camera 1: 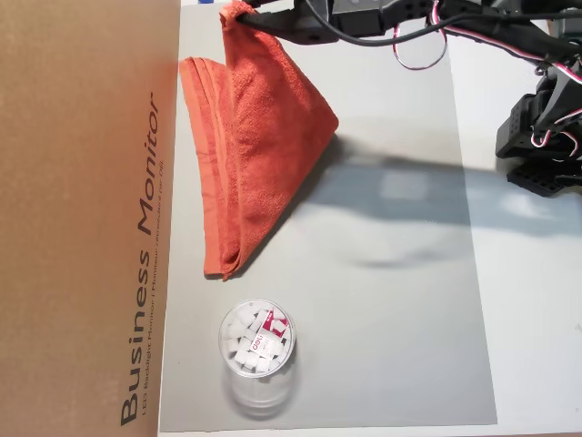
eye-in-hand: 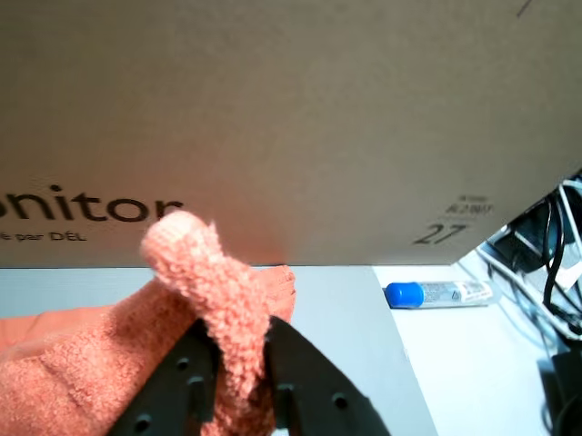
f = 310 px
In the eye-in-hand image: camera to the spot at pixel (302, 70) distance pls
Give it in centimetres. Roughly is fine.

10 cm

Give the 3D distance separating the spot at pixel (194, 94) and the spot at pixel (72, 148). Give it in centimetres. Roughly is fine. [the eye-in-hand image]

5 cm

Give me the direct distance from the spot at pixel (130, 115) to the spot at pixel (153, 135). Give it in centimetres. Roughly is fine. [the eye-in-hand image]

1 cm

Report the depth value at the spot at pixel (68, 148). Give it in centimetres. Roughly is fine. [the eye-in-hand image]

11 cm

